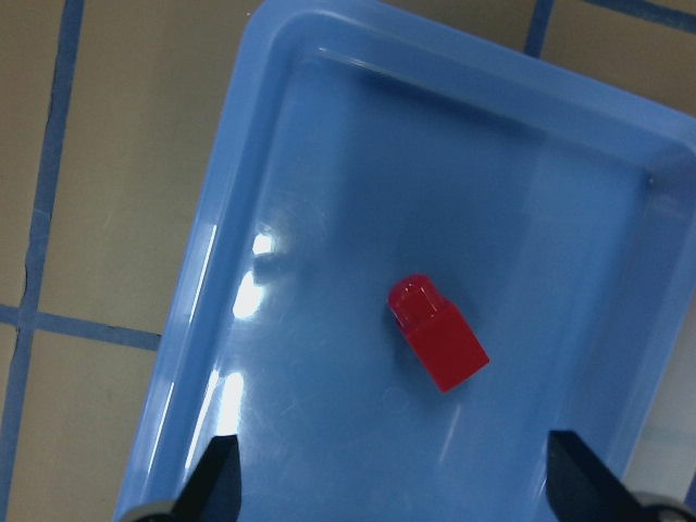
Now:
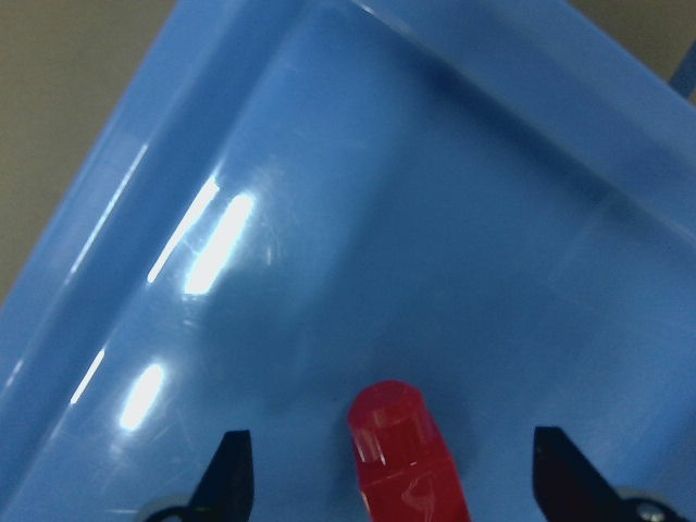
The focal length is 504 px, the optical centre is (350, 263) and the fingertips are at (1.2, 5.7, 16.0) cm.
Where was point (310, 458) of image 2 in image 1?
[372, 342]
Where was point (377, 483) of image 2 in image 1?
[414, 332]
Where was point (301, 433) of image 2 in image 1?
[362, 328]
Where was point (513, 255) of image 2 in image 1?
[463, 181]
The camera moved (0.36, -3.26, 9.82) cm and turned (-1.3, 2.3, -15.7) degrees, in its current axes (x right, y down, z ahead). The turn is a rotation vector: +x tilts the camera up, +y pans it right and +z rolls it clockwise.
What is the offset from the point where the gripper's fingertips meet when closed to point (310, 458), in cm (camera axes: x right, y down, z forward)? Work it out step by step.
Same point in image 1: (372, 342)
Lens distortion: small
Corrected for the turn = (372, 342) rotated by (1.3, -2.3, 15.7) degrees = (331, 331)
Shift in y = 331 - 458 = -127 px
Pixels from centre = 331 - 263 = 68 px
Depth = (focal length * move down - pixels from centre * move ahead) / shift = (504 * (-3.26) - 68 * 9.82) / (-127) = (-1643.04 - 667.76) / (-127) = -2310.8 / (-127) = 18.2 cm
Right of the camera = (x - centre x) * depth / focal length = (310 - 350) * 18.2 / 504 = -1.4 cm
Down from the camera = (y - centre y) * depth / focal length = (458 - 263) * 18.2 / 504 = 7.0 cm
From the fingertips = (right, down, depth) - fingertips = (-1.4, 7.0, 18.2) - (1.2, 5.7, 16.0) = (-2.6, 1.3, 2.2) cm
Is that point where the fingertips would close? no
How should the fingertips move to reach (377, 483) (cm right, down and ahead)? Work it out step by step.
Same point in image 1: (414, 332)
Lens distortion: small
Corrected for the turn = (414, 332) rotated by (1.3, -2.3, 15.7) degrees = (374, 332)
Shift in y = 332 - 483 = -151 px
Pixels from centre = 332 - 263 = 69 px
Depth = (focal length * move down - pixels from centre * move ahead) / shift = (504 * (-3.26) - 69 * 9.82) / (-151) = (-1643.04 - 677.58) / (-151) = -2320.62 / (-151) = 15.4 cm
Right of the camera = (x - centre x) * depth / focal length = (377 - 350) * 15.4 / 504 = 0.8 cm
Down from the camera = (y - centre y) * depth / focal length = (483 - 263) * 15.4 / 504 = 6.7 cm
From the fingertips = (right, down, depth) - fingertips = (0.8, 6.7, 15.4) - (1.2, 5.7, 16.0) = (-0.4, 1.0, -0.6) cm
Is that point where the fingertips would close? yes
